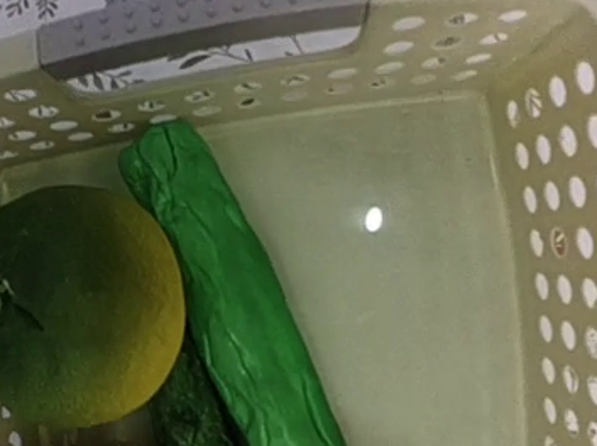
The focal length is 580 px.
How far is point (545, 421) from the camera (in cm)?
17.8
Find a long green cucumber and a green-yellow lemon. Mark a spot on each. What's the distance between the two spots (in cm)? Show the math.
Long green cucumber: pixel (254, 357), depth ≈ 17.9 cm
Green-yellow lemon: pixel (76, 306), depth ≈ 14.1 cm
Difference in the image plane ≈ 5.0 cm
Depth difference = 17.9 − 14.1 = 3.8 cm
Straight-line distance = √(difference in the image plane² + depth difference²) = √(5.0² + 3.8²) = 6.3 cm
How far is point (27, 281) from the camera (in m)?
0.14
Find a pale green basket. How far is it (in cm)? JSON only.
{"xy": [203, 19], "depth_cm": 12.3}
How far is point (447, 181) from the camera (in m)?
0.20
